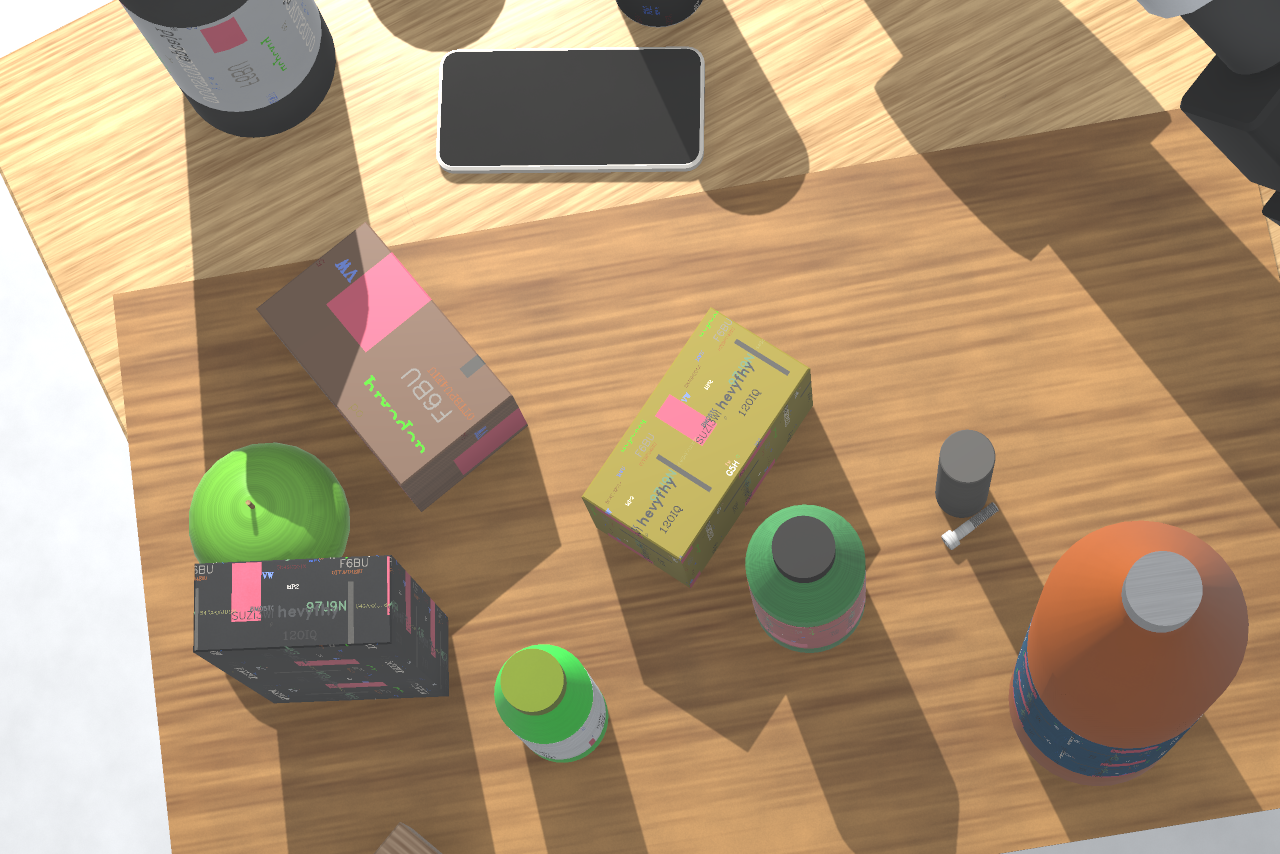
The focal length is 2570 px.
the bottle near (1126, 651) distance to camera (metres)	1.05
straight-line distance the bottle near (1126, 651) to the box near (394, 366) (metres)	0.44
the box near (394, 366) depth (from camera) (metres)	1.32
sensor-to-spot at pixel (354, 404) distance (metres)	1.32
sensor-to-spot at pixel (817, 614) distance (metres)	1.24
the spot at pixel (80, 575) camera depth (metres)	2.20
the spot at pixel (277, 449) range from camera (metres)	1.32
